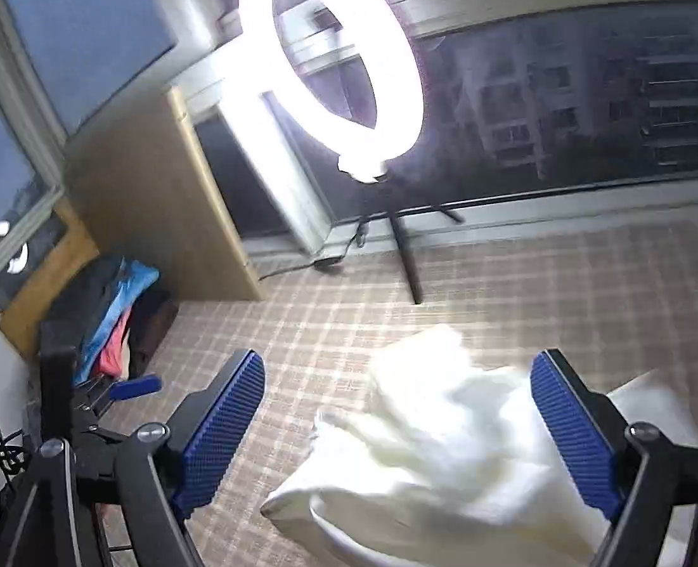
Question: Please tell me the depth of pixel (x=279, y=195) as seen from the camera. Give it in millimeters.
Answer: approx. 693mm

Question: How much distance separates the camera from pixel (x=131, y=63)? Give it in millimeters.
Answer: approx. 604mm

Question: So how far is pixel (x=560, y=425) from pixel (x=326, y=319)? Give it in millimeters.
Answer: approx. 531mm

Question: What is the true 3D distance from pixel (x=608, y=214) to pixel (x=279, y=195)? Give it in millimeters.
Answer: approx. 560mm

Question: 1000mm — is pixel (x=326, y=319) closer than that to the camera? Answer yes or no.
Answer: yes

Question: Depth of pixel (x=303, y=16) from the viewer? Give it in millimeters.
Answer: approx. 399mm

